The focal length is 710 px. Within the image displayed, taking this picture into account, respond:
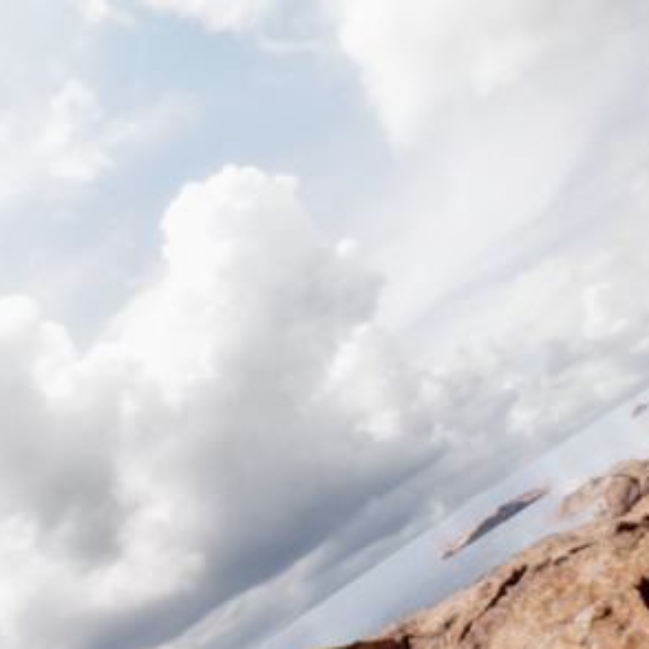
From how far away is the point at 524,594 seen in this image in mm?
69657

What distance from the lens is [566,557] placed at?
7377 centimetres

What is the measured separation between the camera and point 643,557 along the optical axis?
52161 mm

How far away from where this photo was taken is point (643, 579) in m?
49.8

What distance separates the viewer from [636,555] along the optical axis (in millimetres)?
53187

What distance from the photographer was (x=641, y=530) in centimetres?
6785
